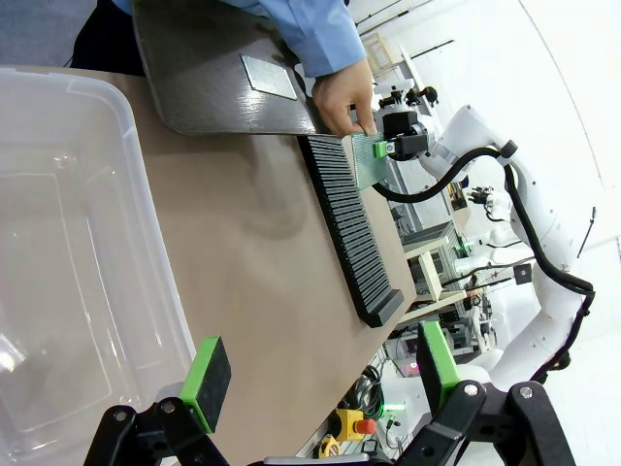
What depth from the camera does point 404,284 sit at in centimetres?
103.0

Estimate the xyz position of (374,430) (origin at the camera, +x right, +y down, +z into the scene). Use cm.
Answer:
(14.7, 44.4, 72.2)

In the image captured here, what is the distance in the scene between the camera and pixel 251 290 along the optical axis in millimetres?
500

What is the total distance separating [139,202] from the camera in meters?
0.284

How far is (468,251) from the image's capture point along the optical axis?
9.603 ft

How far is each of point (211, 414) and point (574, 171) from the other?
4040 mm

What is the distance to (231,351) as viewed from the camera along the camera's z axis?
0.432 meters

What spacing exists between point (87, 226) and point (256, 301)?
0.862ft

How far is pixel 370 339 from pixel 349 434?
232 millimetres

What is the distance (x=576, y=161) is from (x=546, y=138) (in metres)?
0.418

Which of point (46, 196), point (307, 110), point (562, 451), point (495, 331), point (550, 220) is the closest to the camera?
point (562, 451)

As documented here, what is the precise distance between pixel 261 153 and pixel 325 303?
0.300m

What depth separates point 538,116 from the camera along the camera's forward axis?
300.0 cm

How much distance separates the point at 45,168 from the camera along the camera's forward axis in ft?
0.931

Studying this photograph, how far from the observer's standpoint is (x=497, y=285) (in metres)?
2.937

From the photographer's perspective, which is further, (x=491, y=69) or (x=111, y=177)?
(x=491, y=69)

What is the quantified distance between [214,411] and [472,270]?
3.005 m

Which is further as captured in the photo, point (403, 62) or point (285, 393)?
point (403, 62)

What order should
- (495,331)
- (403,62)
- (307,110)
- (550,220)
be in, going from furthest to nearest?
(403,62), (495,331), (307,110), (550,220)

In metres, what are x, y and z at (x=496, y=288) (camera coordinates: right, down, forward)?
(1.728, 0.470, 2.937)

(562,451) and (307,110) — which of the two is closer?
(562,451)

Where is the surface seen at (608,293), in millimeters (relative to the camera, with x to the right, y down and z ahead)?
(3323, 617, 2864)

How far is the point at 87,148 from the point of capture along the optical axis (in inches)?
12.48
